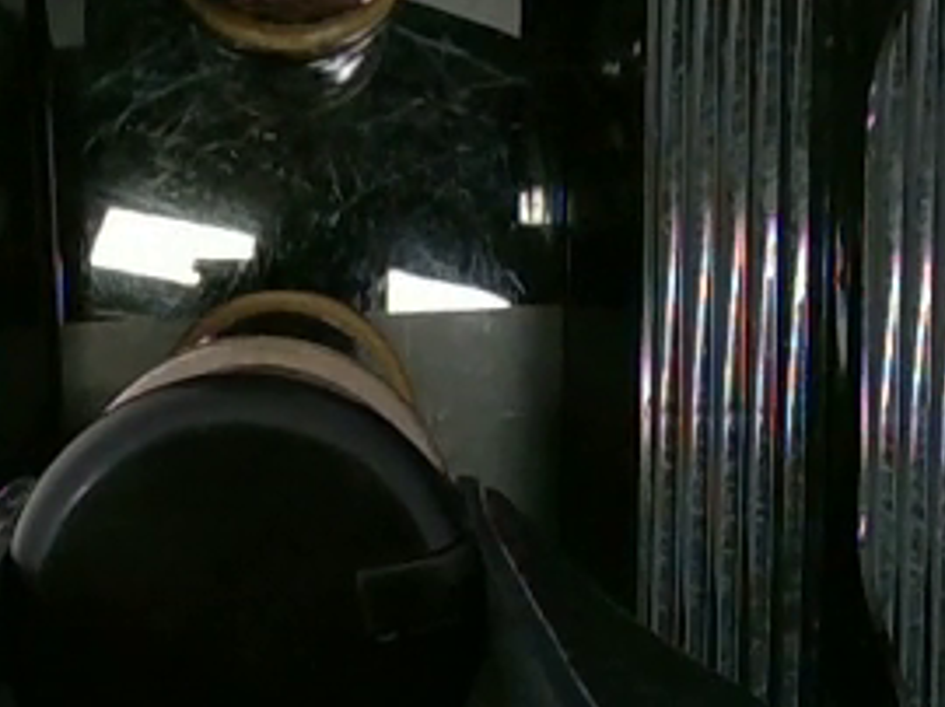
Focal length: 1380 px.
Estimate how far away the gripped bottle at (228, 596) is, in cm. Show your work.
True size ≈ 4.1 cm
Edges: (19, 701), (454, 484)
Size in pixels = √((454 − 19)² + (701 − 484)²) = 486 px
Distance from the camera = focal length × true size / size in pixels = 1380 × 4.1 / 486 = 11.6 cm
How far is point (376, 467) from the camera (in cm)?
11.5
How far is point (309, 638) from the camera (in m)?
0.115
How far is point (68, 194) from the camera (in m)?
0.216
